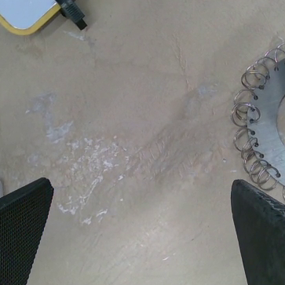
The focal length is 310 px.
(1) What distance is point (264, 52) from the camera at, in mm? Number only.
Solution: 292
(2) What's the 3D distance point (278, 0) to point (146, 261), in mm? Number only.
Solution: 288
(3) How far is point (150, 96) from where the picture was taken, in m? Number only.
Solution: 0.309
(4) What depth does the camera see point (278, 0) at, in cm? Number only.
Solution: 29.5
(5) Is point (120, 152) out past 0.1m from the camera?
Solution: yes
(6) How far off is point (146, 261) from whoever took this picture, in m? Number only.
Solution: 0.292
